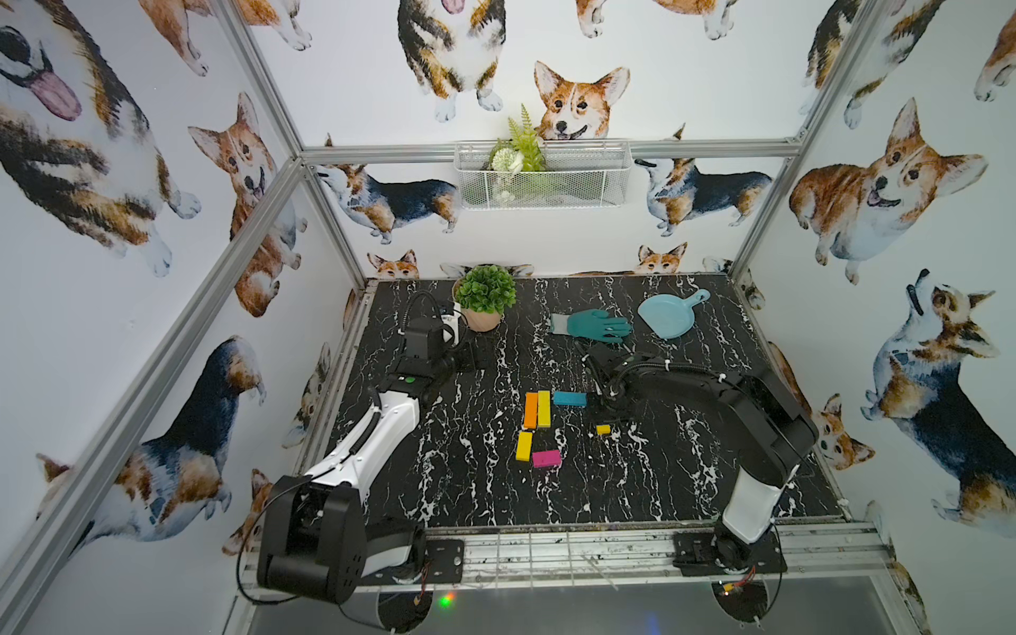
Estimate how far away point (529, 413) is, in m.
0.942
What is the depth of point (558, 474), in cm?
86.1
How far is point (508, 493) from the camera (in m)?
0.838
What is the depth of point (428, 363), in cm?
65.9
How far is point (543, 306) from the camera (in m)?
1.172
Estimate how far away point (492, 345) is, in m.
0.841
